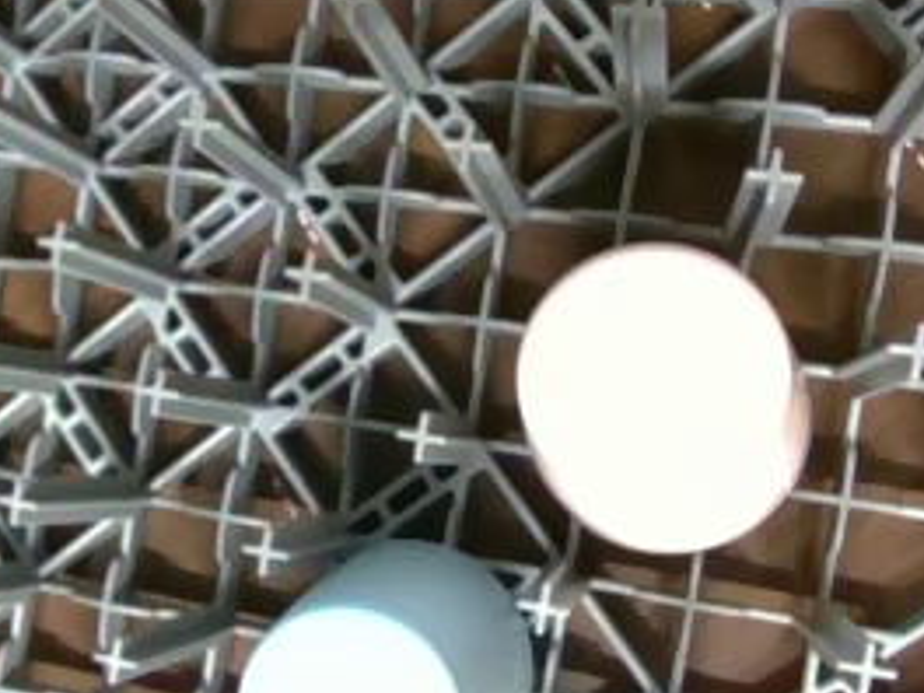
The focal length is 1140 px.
- To get to the pink cup near column 659, row 397, does the light blue cup near column 383, row 684 need to travel up or down in the frame?
- Up
- With the pink cup near column 659, row 397 as reference, answer right or left: where is the light blue cup near column 383, row 684 in the image?
- Left
- Please say whether the pink cup near column 659, row 397 is too wide for gripper fingers that open to 0.03 metres. Answer yes or no.
- Yes
